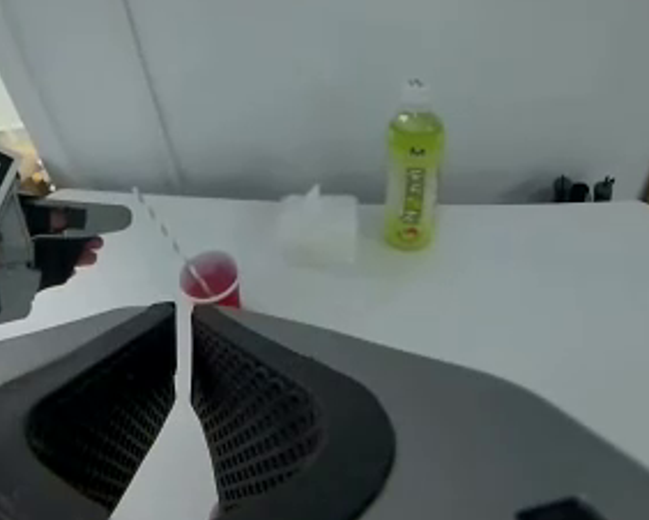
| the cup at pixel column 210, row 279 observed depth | 39.9 centimeters |
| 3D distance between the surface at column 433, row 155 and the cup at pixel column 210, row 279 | 28.4 centimeters |
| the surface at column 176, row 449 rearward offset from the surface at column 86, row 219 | 7.3 centimeters |
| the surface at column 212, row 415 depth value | 10.2 centimeters |
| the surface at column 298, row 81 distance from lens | 52.7 centimeters |
